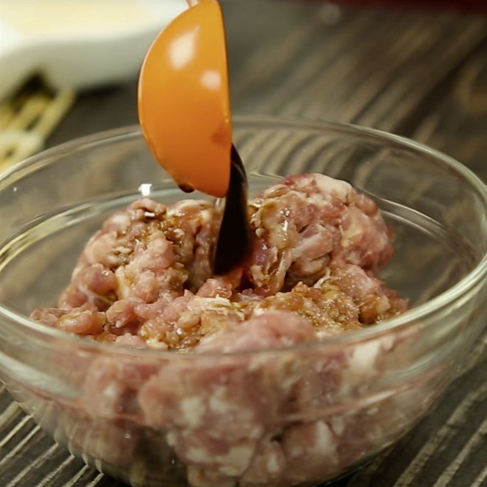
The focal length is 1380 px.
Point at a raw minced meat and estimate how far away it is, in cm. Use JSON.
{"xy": [276, 274], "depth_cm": 49.8}
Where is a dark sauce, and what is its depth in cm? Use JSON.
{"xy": [234, 220], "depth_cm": 50.9}
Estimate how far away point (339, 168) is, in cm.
57.8
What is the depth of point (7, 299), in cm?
55.2
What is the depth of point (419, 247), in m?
0.569
